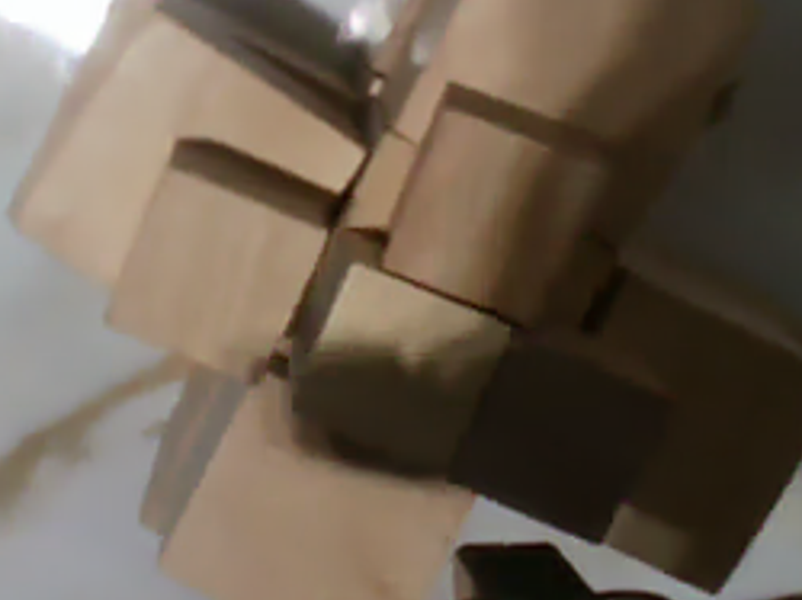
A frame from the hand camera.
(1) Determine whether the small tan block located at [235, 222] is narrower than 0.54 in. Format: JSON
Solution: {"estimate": false}
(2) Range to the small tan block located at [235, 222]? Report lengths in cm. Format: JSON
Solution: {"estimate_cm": 25}
